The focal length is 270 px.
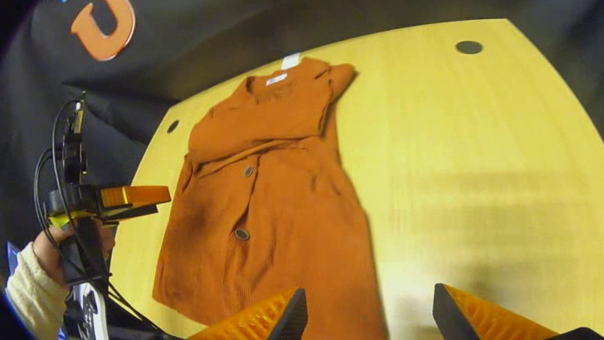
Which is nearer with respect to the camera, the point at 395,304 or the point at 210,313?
the point at 395,304

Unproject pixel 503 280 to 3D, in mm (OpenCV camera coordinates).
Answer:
(199, 132, 192)

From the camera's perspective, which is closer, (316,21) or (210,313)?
(210,313)

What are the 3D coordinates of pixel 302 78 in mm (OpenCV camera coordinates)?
(-8, -225, 550)

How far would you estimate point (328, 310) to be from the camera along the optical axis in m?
0.261

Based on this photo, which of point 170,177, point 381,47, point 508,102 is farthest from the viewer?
point 170,177

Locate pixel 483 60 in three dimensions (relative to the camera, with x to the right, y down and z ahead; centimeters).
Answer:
(31.4, -24.0, 36.4)

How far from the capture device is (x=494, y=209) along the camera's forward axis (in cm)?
23.8

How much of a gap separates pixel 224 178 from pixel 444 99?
407mm

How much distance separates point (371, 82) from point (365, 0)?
0.775ft

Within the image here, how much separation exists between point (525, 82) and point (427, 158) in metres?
0.246

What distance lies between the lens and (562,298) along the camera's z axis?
14.0 cm

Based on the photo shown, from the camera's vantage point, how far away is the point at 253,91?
0.625 m

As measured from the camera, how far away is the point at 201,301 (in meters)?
0.352

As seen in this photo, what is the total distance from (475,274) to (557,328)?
13.1 centimetres

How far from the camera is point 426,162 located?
12.40 inches

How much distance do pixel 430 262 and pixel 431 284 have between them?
2.8cm

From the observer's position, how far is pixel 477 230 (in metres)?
0.237

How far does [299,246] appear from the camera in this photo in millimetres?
325

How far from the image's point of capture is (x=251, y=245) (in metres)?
0.352

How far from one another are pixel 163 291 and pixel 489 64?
771mm

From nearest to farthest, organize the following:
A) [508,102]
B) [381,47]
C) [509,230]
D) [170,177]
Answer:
[509,230]
[508,102]
[381,47]
[170,177]
